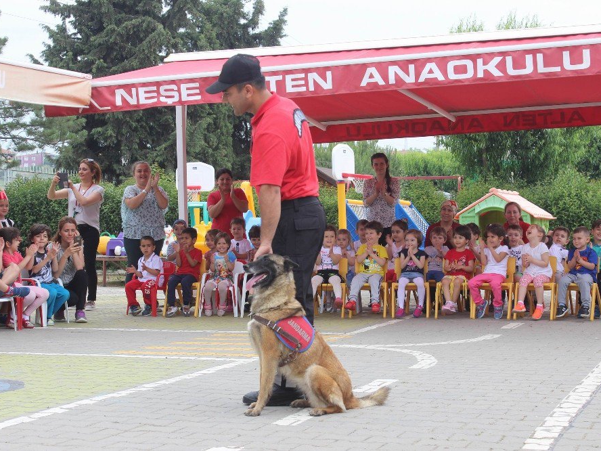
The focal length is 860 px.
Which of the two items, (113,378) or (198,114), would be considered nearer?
(113,378)

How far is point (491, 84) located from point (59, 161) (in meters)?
35.5

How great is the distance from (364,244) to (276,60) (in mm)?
3083

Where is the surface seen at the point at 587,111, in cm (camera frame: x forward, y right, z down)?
(1374, 458, -182)

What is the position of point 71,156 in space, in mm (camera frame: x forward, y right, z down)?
(41534, -10992, -3296)

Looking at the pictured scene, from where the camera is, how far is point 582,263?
11.4 meters

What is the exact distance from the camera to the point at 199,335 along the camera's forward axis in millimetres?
10292

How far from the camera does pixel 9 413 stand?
5.74m

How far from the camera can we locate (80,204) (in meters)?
12.5

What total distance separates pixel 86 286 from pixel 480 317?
18.0 ft

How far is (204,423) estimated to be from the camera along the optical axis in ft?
17.6

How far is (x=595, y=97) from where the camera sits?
1302 cm

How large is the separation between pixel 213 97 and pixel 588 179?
1974cm

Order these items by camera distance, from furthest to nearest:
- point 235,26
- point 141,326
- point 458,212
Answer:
point 235,26 > point 458,212 > point 141,326

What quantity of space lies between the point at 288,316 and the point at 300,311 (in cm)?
10

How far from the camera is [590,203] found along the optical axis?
24072mm

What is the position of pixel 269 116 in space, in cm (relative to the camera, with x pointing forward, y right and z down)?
(567, -20, -71)

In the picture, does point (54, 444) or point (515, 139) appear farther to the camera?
point (515, 139)

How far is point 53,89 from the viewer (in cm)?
1094

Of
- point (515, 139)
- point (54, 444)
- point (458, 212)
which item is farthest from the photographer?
point (515, 139)

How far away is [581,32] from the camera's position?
9443mm

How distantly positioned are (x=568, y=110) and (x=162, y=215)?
6653 millimetres

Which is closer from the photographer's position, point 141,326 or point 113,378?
point 113,378
